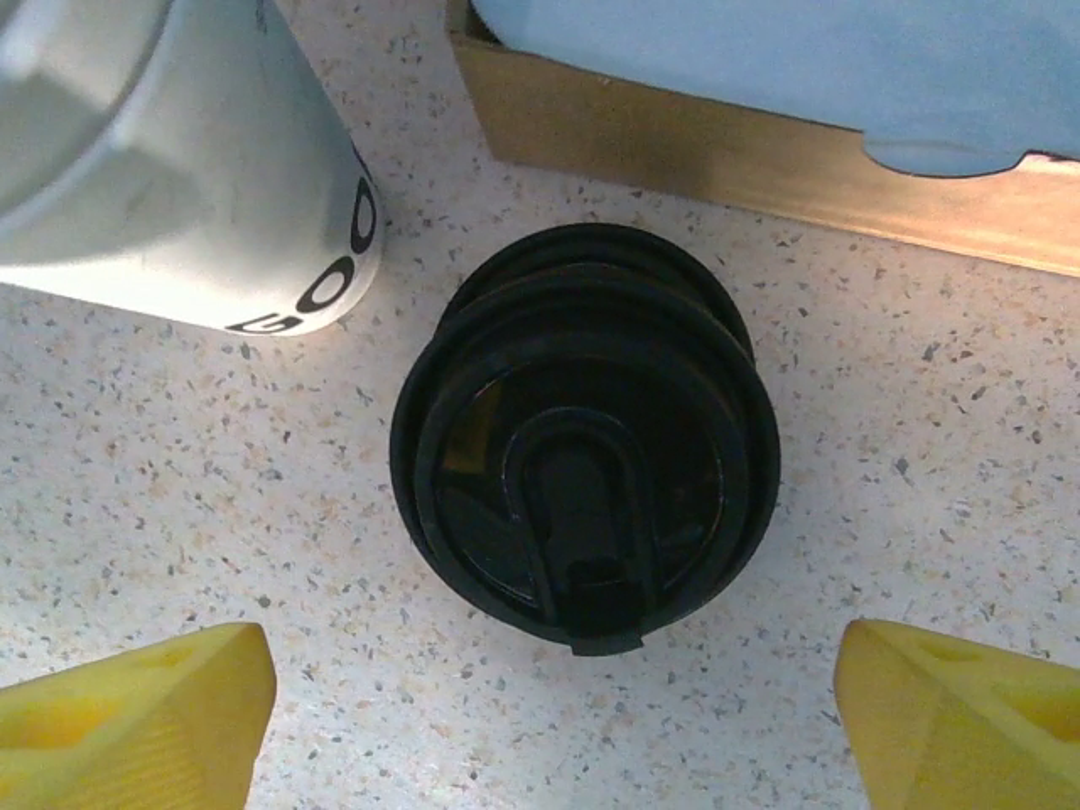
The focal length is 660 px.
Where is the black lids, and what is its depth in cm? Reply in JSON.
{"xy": [583, 439], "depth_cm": 13.3}
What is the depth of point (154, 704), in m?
0.069
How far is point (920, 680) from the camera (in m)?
0.073
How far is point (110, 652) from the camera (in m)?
0.194
